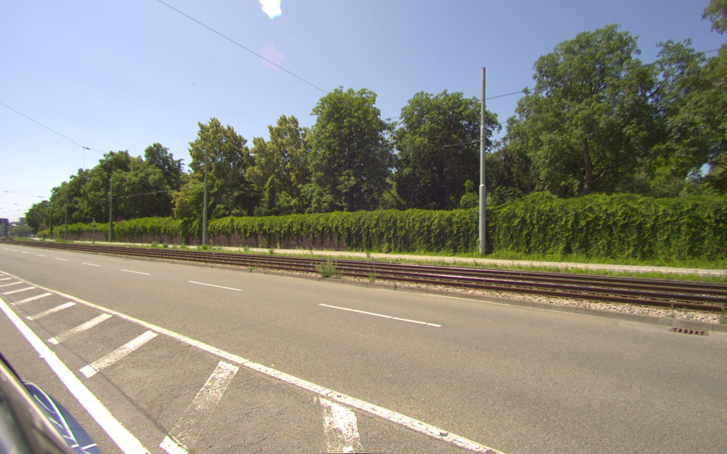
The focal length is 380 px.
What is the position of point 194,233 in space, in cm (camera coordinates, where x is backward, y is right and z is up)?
(-4349, -1878, -86)

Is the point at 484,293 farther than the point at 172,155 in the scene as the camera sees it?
No

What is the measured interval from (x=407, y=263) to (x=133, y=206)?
6326 cm

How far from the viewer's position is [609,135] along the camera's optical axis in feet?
76.9

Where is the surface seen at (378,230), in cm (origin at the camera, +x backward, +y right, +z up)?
(-2618, 144, -32)

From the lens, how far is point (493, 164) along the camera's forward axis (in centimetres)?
4082

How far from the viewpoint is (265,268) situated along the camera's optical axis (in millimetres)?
17041

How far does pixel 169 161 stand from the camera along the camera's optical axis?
73.4m

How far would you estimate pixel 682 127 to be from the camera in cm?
2031

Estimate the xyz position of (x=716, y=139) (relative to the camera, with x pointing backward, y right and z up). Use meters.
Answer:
(-19.53, 18.56, 4.34)

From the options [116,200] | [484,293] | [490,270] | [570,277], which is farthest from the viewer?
[116,200]

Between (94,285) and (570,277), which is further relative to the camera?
(570,277)

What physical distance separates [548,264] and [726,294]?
25.4 ft

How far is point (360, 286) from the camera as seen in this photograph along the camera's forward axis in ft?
36.7

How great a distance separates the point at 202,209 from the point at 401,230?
88.9 ft

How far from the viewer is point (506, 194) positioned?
40077mm

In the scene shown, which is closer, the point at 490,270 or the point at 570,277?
the point at 570,277

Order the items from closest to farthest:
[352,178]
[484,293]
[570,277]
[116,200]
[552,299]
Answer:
1. [552,299]
2. [484,293]
3. [570,277]
4. [352,178]
5. [116,200]

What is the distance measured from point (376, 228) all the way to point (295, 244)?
359 inches

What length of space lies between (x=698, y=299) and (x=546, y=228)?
10.7m

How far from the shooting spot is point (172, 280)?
12.6 m

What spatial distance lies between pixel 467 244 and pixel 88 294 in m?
18.2

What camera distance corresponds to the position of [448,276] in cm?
1432
